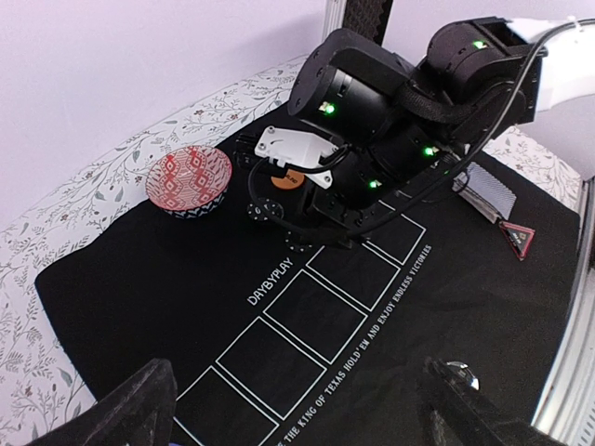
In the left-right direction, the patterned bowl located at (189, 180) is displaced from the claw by 6.1 inches left.
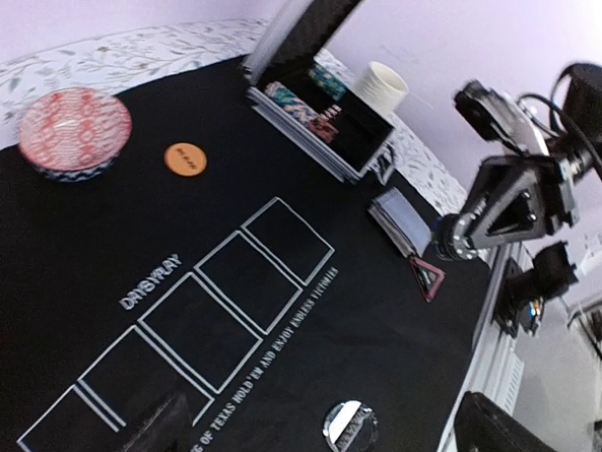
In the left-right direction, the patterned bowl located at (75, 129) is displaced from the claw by 10.7 inches left.
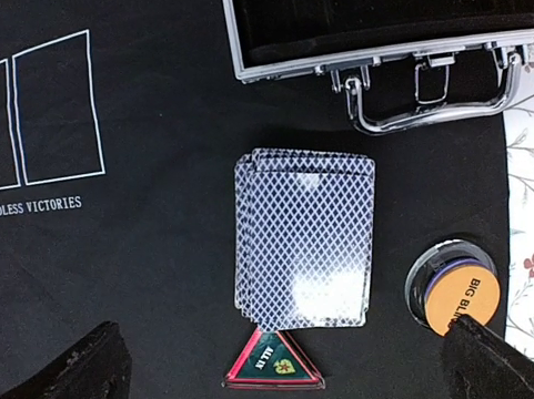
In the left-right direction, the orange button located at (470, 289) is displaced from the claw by 4.3 inches right.
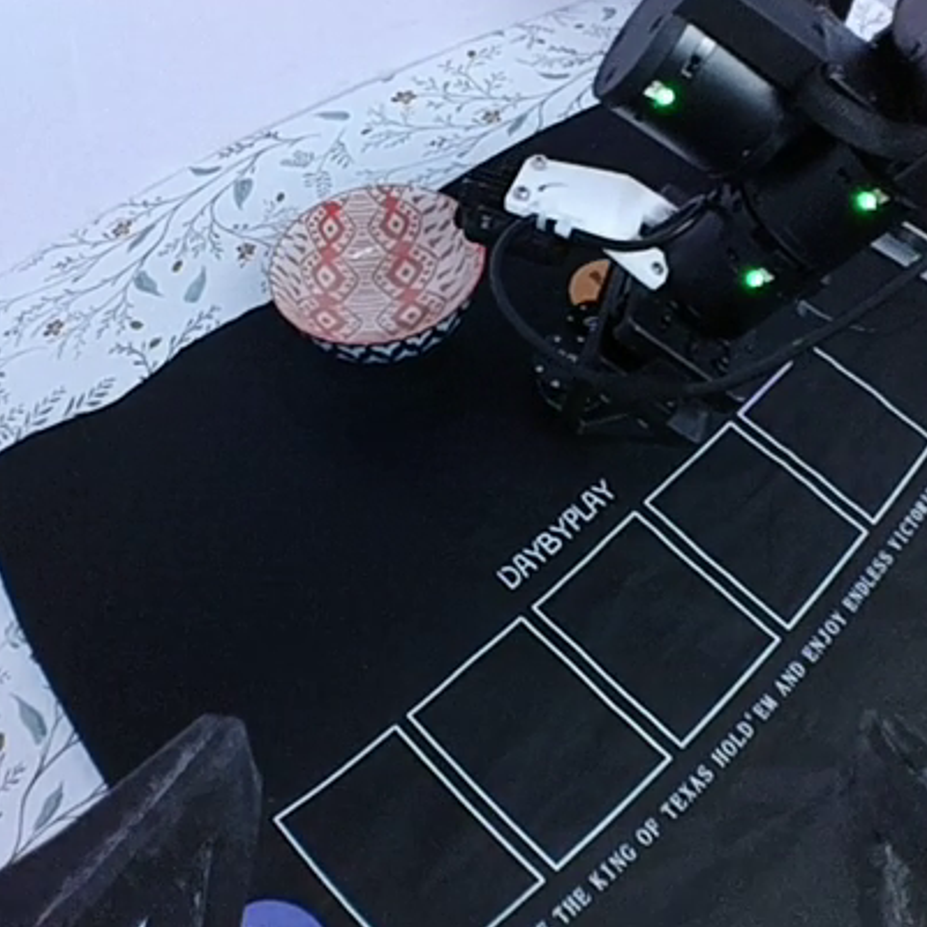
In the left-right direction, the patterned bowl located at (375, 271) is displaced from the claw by 4.1 inches left.
